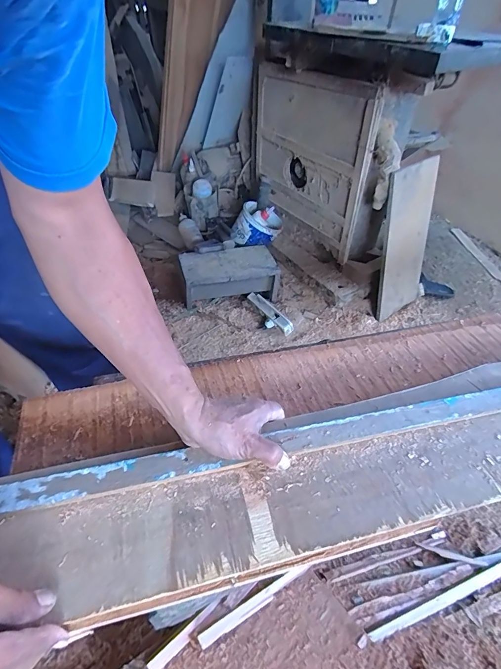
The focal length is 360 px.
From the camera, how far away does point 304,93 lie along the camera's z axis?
4.292ft

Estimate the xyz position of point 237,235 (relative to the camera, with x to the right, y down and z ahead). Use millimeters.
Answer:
(-54, -423, 1546)

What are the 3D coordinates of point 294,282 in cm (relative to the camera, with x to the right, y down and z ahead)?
(19.2, -22.7, 157.5)

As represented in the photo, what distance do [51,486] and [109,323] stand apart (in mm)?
178

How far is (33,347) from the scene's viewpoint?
0.648 m

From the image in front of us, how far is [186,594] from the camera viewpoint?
336mm

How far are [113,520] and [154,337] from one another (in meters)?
0.187

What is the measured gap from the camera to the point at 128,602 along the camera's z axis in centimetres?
32.0

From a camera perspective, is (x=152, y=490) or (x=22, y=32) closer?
(x=22, y=32)

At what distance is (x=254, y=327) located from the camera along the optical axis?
139.0cm

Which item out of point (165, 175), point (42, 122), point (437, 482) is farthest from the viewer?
point (165, 175)

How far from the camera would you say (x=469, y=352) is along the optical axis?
2.027ft

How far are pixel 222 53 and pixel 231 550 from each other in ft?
6.402

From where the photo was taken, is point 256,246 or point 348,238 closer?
point 348,238

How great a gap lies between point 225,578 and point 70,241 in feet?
1.124

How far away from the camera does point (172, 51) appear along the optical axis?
5.613 feet

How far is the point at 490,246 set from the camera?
2.128m

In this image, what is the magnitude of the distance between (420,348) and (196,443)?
427 mm

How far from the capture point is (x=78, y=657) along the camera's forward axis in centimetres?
66.1

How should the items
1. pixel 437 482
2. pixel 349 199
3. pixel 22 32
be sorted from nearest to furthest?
pixel 22 32 → pixel 437 482 → pixel 349 199

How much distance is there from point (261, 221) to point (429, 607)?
1.308 meters

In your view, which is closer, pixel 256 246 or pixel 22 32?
pixel 22 32

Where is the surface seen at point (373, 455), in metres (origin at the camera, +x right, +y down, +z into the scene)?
(0.146, 0.143, 0.428)
